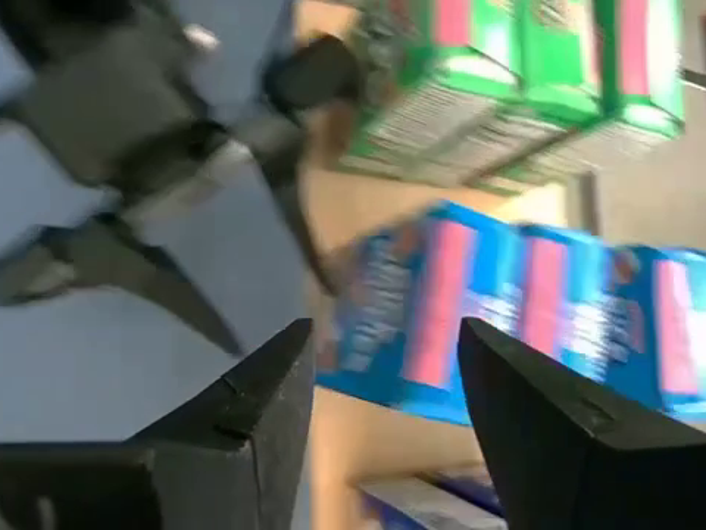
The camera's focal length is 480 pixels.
the pink strip at pixel (x=452, y=237) lateral side vs the fingertips: right
the pink strip at pixel (x=452, y=237) vertical misalignment, end effector frame: 0.6 centimeters up
the blue cereal box at pixel (x=430, y=278) from gripper fingertips: 5.6 centimeters
the pink strip at pixel (x=452, y=237) approach-axis distance ahead of gripper: 6.1 centimeters
